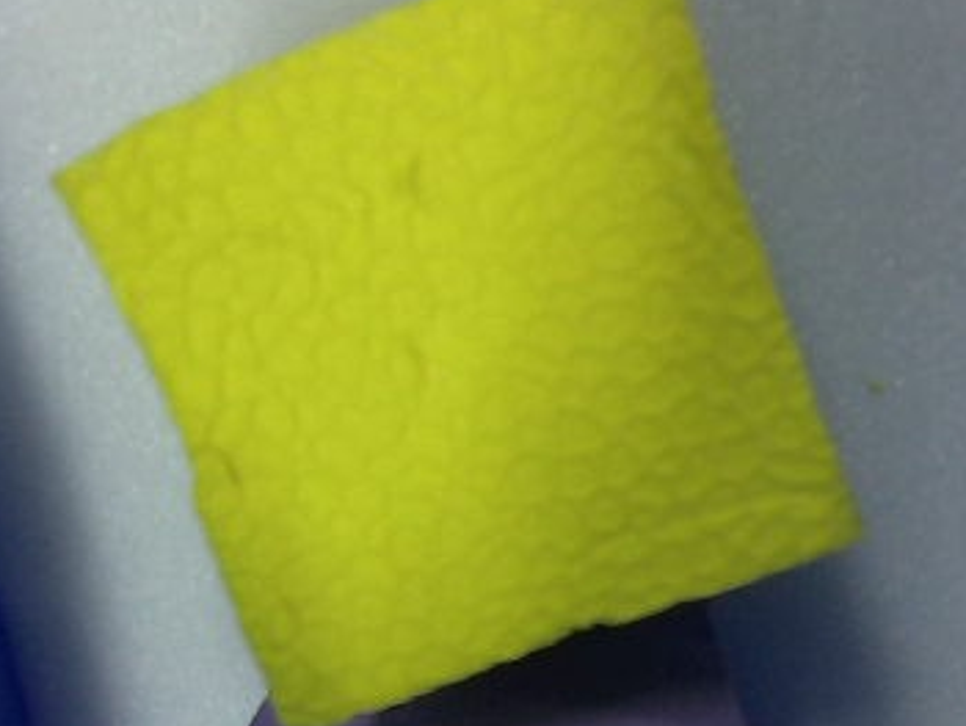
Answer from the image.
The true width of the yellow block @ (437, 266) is 0.054 meters.
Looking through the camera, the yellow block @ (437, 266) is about 0.113 meters away.
